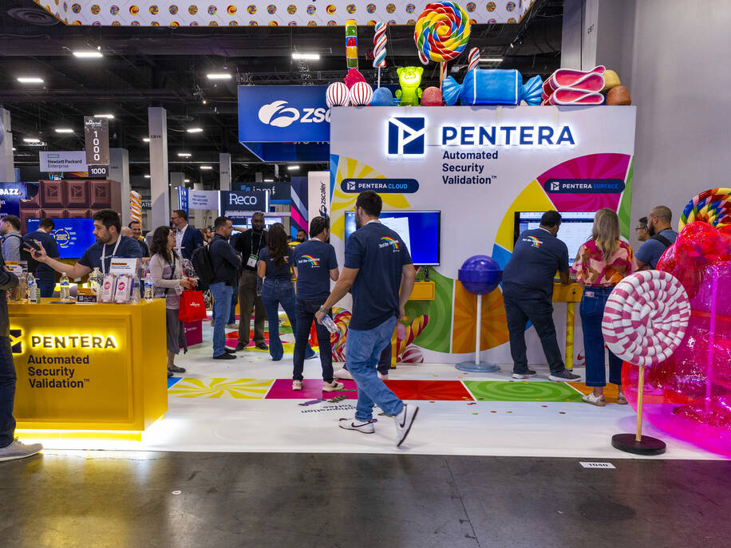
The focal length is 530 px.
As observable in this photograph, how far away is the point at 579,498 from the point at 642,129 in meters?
7.90

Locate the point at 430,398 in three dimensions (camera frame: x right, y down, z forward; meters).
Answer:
(0.53, 1.03, 4.43)

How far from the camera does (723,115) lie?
24.1ft

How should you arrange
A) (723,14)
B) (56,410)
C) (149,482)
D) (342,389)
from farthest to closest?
(723,14)
(342,389)
(56,410)
(149,482)

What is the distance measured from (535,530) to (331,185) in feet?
12.7

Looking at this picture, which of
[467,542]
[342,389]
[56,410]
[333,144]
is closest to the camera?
[467,542]

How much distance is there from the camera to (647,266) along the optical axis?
4.79 metres

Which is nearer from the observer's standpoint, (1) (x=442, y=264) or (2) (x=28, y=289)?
(2) (x=28, y=289)

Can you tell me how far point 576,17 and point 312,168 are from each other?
22.8 m

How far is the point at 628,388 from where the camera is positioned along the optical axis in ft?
12.7

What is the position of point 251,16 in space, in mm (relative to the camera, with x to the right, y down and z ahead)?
(-1704, -3846, 7884)

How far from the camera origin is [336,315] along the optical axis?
5.50m

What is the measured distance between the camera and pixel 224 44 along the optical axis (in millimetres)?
10754

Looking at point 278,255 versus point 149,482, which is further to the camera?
point 278,255

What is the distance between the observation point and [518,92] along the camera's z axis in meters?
5.48

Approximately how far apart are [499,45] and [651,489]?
982 cm

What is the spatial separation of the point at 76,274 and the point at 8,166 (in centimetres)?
1334

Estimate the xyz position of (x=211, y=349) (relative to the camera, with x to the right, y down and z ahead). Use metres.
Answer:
(-1.88, 0.92, 6.39)

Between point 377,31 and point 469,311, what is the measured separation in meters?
3.12

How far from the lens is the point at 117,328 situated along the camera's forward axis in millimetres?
3307

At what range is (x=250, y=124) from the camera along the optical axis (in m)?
6.98

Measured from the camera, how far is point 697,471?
3109 millimetres
